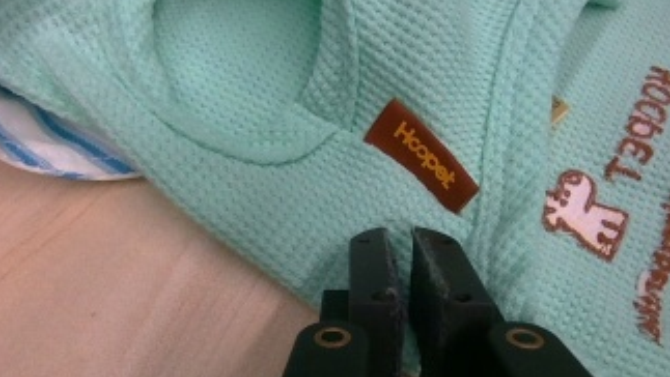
### Next: overall length of the small brown label at pixel (401, 137). Tell me briefly.
Around 2.8 cm, longest side.

### What depth would a depth sensor at the camera report for the green fabric at pixel (237, 83)? Tell me briefly.
I'd say 11.0 cm.

### Depth to the small brown label at pixel (401, 137), please. Tell me briefly.
It's 10.2 cm away.

